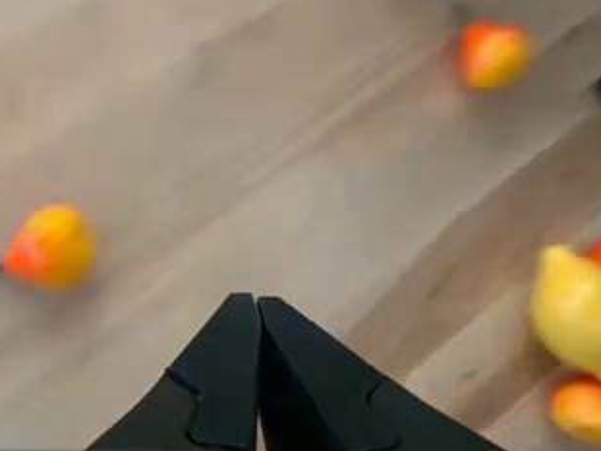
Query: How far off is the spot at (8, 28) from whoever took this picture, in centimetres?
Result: 25.4 centimetres
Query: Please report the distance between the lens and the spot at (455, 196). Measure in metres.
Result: 0.326 metres
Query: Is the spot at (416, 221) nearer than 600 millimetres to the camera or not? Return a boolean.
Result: true
